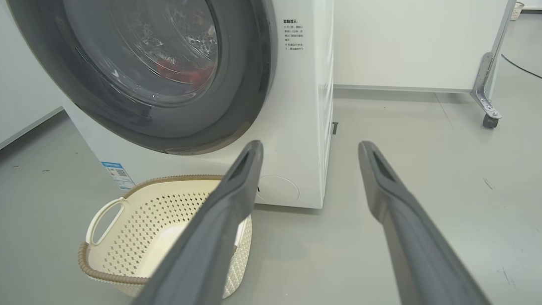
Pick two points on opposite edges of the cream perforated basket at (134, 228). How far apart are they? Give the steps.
Real size ≈ 23.8 cm
Endpoints: (97, 280), (173, 176)
Size in the image = sqrt((173 - 97)^2 + (280 - 176)^2) = 129 px
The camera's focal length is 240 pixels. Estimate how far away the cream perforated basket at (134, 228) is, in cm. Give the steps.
Distance = focal length * real size / size in the image = 240 * 23.8 / 129 = 44.3 cm
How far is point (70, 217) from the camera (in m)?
0.655
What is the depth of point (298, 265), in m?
0.518
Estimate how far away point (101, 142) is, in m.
0.575
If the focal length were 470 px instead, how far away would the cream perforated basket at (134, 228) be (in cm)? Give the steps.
Distance = focal length * real size / size in the image = 470 * 23.8 / 129 = 86.7 cm
